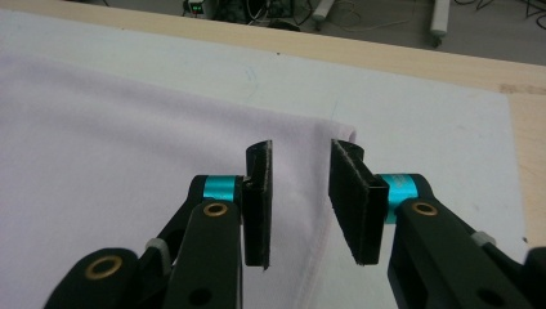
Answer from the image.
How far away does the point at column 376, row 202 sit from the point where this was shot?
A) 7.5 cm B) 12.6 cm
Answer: A) 7.5 cm
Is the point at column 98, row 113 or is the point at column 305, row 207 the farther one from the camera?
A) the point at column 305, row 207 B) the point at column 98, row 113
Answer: B) the point at column 98, row 113
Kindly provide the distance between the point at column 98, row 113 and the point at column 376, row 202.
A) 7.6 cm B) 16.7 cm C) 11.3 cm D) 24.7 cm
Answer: D) 24.7 cm
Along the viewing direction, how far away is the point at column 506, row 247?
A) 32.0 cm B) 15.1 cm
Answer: B) 15.1 cm
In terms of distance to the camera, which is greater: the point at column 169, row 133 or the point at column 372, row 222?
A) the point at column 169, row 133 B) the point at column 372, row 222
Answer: A) the point at column 169, row 133
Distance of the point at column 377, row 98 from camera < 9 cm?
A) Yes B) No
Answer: B) No
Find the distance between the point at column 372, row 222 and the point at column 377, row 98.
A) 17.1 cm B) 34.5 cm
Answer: A) 17.1 cm
